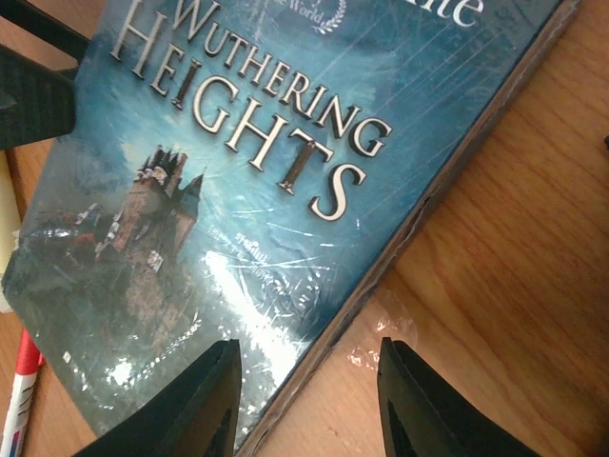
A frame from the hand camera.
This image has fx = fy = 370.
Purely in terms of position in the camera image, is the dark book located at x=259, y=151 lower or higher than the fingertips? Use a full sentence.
In the camera image, the dark book located at x=259, y=151 appears higher than the fingertips.
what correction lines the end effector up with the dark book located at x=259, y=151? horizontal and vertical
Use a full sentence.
In the wrist camera view, aligning the jaws with the dark book located at x=259, y=151 takes a move of 1.6 cm to the left and 4.4 cm up.
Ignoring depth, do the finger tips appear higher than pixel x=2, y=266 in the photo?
No.
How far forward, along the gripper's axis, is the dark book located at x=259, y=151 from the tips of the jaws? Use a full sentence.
Looking down the gripper's axis, the fingertips are behind the dark book located at x=259, y=151 by 4.0 cm.
